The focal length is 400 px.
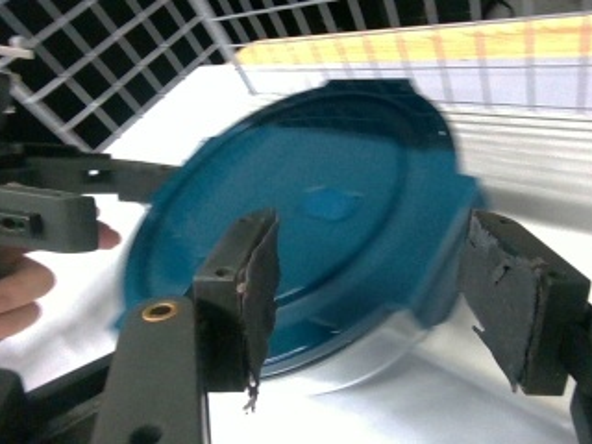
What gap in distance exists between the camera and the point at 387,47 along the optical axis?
363mm

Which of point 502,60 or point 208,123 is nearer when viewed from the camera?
point 502,60

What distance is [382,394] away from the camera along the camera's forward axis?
175 mm

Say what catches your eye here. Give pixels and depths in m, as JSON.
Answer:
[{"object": "lid", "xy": [328, 213], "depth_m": 0.166}]

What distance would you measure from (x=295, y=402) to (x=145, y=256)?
3.90 inches

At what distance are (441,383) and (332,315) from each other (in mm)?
79

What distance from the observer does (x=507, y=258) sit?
7.5cm

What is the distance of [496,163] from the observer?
0.693 feet

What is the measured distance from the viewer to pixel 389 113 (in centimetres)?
18.9

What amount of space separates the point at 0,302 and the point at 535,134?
0.966 feet

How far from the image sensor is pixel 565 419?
134mm

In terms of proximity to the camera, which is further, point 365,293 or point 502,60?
point 502,60

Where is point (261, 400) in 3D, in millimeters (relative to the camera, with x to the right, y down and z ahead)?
(-17, 88, 201)

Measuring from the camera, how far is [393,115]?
0.615 feet

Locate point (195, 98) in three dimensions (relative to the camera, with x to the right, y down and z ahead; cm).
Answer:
(-12.2, -15.0, 50.2)

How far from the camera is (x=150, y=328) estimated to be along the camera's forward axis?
6.4 centimetres

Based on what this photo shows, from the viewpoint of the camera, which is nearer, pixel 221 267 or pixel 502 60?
pixel 221 267
